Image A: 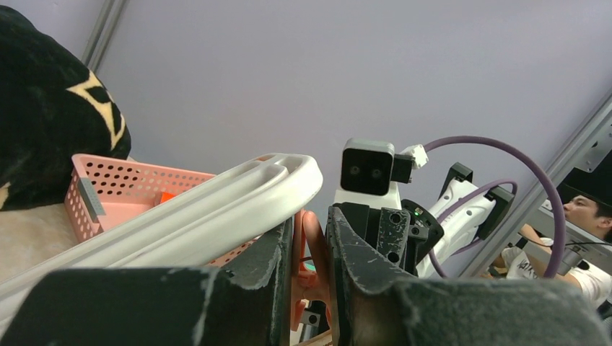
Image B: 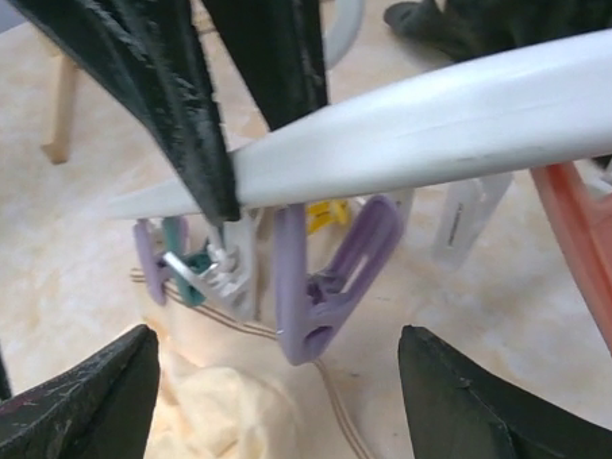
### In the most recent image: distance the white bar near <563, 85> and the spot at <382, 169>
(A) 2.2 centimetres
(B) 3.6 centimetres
A

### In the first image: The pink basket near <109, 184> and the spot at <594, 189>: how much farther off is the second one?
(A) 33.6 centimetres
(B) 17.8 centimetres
B

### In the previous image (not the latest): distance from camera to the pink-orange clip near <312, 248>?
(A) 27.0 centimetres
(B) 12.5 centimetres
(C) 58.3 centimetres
B

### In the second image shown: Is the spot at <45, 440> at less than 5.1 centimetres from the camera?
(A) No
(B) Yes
A

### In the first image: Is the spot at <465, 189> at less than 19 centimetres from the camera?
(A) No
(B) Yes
A

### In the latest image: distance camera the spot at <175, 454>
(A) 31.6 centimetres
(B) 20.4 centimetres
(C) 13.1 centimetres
A

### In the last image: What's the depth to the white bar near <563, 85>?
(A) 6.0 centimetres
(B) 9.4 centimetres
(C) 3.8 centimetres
A

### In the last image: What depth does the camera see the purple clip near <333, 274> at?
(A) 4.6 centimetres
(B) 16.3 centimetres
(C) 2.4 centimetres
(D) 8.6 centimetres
B

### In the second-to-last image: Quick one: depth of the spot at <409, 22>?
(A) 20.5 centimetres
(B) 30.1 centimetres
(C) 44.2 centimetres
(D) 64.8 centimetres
D

